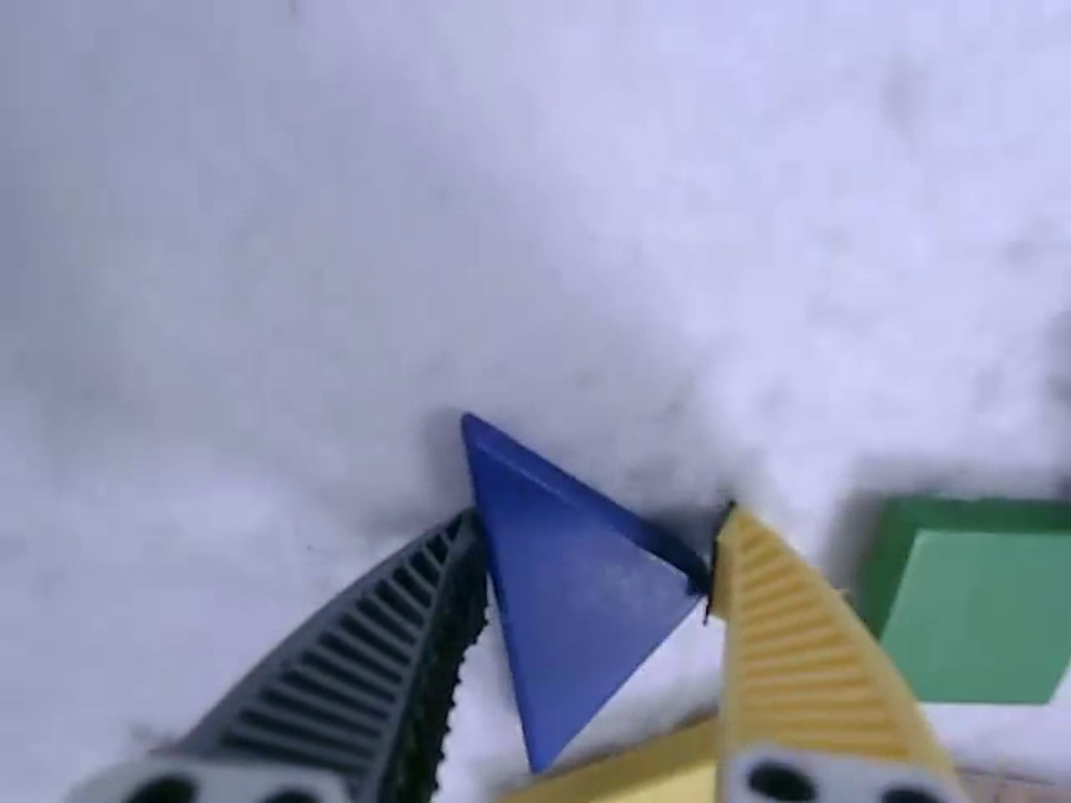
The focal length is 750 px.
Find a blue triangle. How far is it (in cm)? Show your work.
Location: (593, 584)
Edge pixels: (497, 594), (693, 555)
Size in pixels = sqrt((693 - 497)^2 + (594 - 555)^2) = 200 px
True size: about 3.1 cm
Depth = focal length * true size / size in pixels = 750 * 3.1 / 200 = 11.6 cm
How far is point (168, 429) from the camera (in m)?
0.110
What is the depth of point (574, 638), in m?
0.120
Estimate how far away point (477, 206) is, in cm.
9.8
